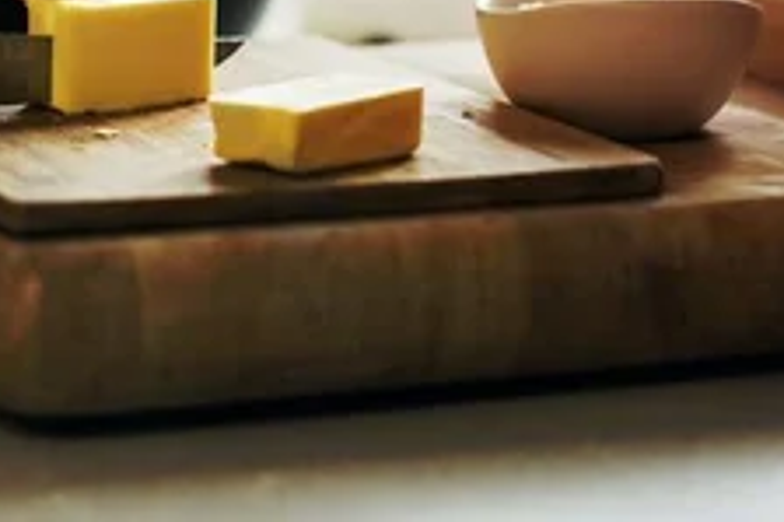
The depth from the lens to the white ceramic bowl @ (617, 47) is 1.4 m.
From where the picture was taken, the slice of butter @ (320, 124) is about 1.3 m away.
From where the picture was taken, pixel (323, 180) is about 1.3 m away.
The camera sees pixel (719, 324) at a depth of 1.3 m.
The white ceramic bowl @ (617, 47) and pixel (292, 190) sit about 0.2 m from each other.
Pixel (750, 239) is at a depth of 1.3 m.
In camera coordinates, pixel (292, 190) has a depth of 1.3 m.
